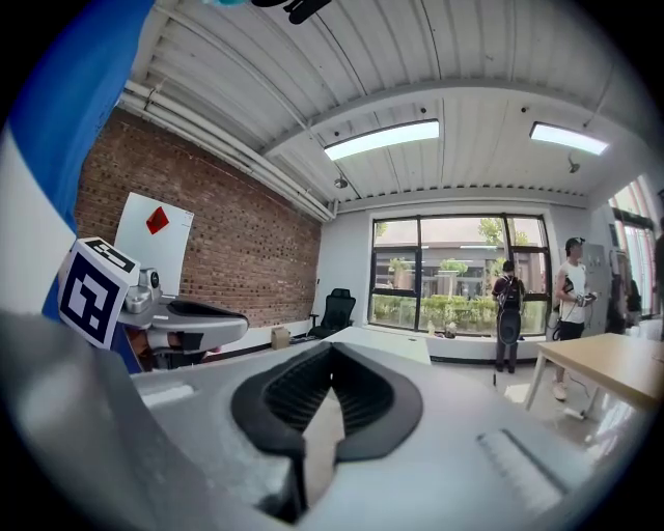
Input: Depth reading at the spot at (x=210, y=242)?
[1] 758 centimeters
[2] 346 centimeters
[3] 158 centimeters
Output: [3] 158 centimeters
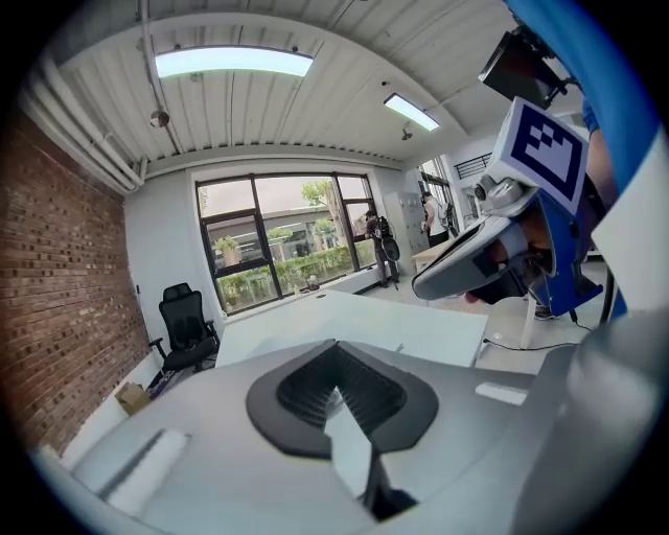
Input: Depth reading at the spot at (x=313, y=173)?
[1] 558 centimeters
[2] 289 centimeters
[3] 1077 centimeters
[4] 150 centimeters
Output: [2] 289 centimeters
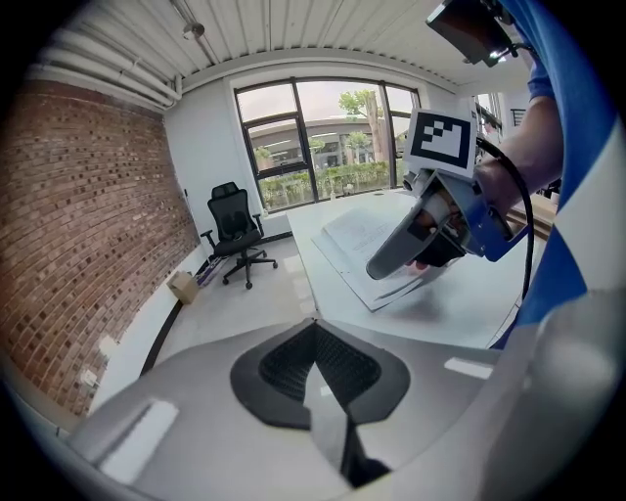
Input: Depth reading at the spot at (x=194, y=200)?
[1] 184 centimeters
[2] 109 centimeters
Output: [1] 184 centimeters
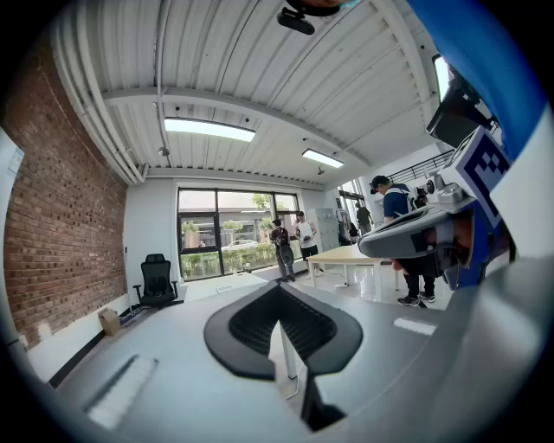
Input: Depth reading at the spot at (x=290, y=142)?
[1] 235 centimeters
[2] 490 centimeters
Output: [1] 235 centimeters
